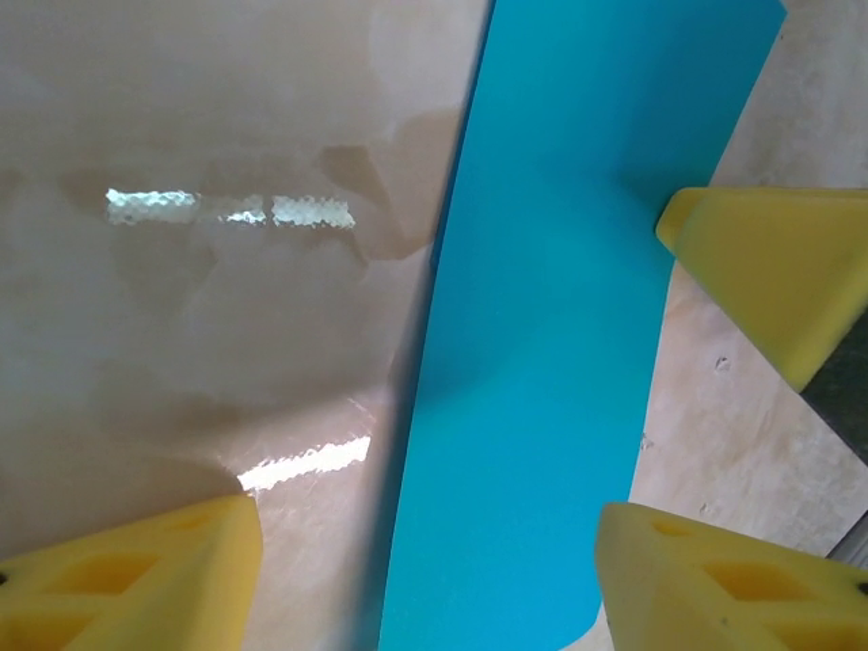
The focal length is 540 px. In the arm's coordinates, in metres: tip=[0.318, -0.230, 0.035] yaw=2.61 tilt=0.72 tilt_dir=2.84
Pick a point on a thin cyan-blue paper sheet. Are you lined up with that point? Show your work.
Thin cyan-blue paper sheet: at (606, 102)
Going straight down, the gripper lands at: (365, 476)
Gap right in the image ~ 0.068 m
Gap up in the image ~ 0.075 m
Image right, in the arm's axes = (cos(yaw), sin(yaw)) = (cos(2.61), sin(2.61)) = (-0.862, 0.507)
Image up, in the arm's axes = (-sin(yaw), cos(yaw)) = (-0.507, -0.862)
Move = gap right * image right + gap up * image up = 0.068 * (-0.862, 0.507) + 0.075 * (-0.507, -0.862) = (-0.097, -0.030) m
Goal = tip + move = (0.318, -0.230) + (-0.097, -0.030) = (0.221, -0.260) m
Length of the move = sqrt((-0.097)**2 + (-0.030)**2) = 0.102 m
Lined up (within 0.02 m)? 0.102 >= 0.02, so no
